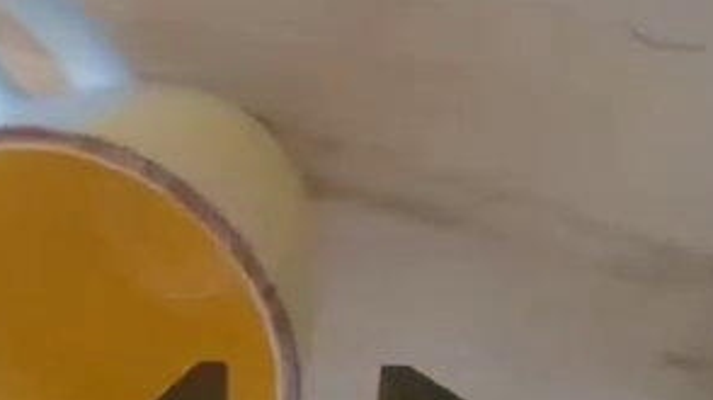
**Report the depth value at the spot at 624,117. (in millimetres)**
About 214 mm.

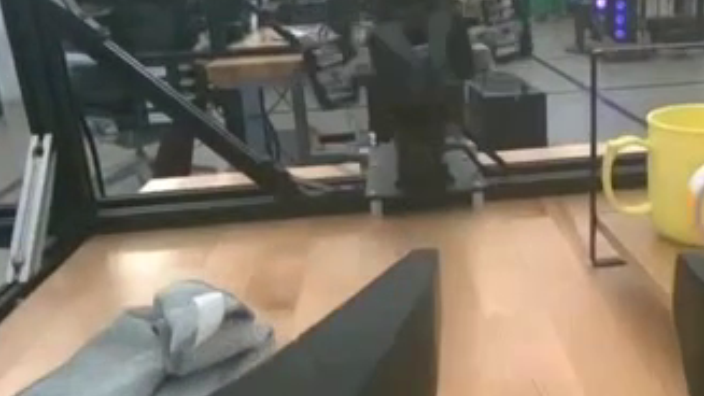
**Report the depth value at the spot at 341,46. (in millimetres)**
About 575 mm.

